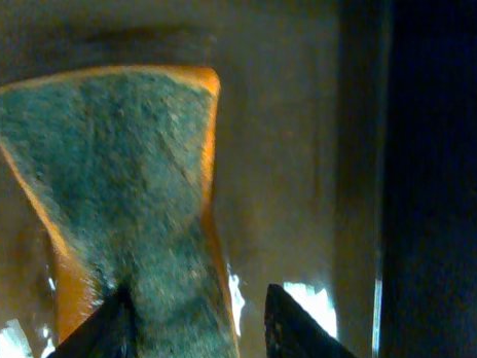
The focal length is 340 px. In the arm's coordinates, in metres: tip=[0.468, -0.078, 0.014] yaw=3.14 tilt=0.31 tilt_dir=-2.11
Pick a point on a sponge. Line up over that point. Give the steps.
Sponge: pixel (103, 130)
Where the gripper would land: (197, 304)
Offset right in the picture ≈ -0.022 m
Offset up in the picture ≈ 0.049 m
Picture right, in the arm's axes = (cos(yaw), sin(yaw)) = (cos(3.14), sin(3.14)) = (-1.000, 0.002)
Picture up, in the arm's axes = (-sin(yaw), cos(yaw)) = (-0.002, -1.000)
Move = offset right · picture right + offset up · picture up = -0.022 · (-1.000, 0.002) + 0.049 · (-0.002, -1.000) = (0.022, -0.049) m
Goal = tip + move = (0.468, -0.078) + (0.022, -0.049) = (0.490, -0.127) m
Distance to move = √(0.022² + (-0.049)²) = 0.054 m
Lined up already (within 0.02 m)? 0.054 ≥ 0.02, so no
